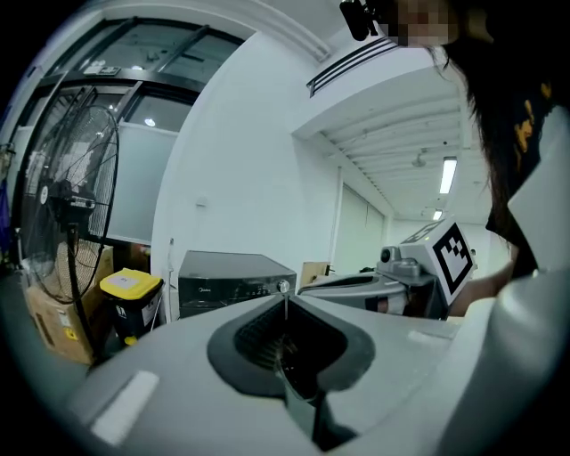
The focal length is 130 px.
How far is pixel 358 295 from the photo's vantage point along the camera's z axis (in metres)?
0.104

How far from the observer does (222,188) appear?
3.709ft

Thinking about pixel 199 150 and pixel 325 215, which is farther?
pixel 325 215

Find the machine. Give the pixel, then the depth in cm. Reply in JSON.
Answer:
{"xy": [232, 280], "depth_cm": 51.8}

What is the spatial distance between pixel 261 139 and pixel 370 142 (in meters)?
1.560

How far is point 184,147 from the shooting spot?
889 mm

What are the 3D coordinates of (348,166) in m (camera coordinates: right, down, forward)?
(1.153, -1.158, 2.208)

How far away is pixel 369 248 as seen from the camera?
356.0 centimetres

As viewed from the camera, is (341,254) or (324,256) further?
(341,254)

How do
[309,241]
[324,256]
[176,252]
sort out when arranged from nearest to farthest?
[176,252] → [309,241] → [324,256]

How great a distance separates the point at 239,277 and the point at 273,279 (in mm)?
175

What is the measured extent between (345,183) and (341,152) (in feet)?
2.237

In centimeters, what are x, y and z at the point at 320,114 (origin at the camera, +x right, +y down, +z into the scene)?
(36.0, -121.9, 113.5)

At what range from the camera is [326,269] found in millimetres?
2011

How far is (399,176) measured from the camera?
2.175 m

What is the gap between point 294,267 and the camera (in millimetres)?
1698

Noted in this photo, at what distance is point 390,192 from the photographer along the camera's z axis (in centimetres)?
301.8

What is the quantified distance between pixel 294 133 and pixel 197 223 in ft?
5.054
